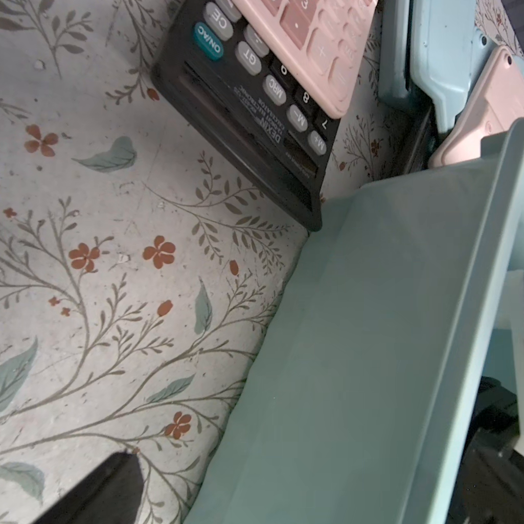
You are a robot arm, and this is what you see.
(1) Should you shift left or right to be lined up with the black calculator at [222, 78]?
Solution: left
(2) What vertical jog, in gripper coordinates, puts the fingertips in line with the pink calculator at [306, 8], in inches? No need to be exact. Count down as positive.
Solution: -5
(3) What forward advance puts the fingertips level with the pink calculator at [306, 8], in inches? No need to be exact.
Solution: 7
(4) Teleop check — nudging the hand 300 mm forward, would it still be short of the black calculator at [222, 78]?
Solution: no
